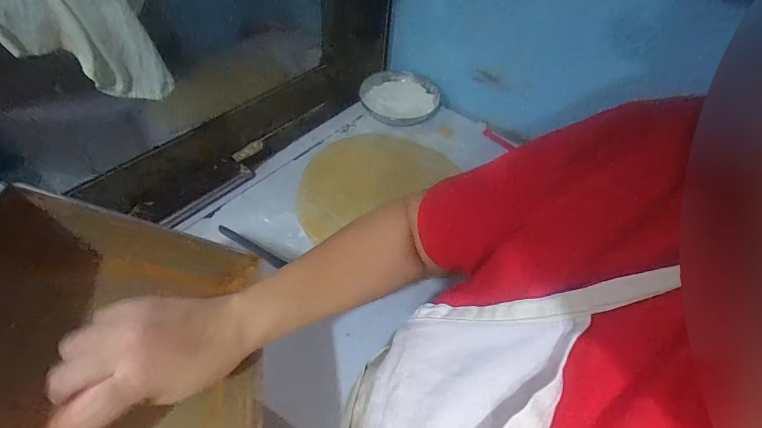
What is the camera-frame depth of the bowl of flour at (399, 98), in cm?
126.2
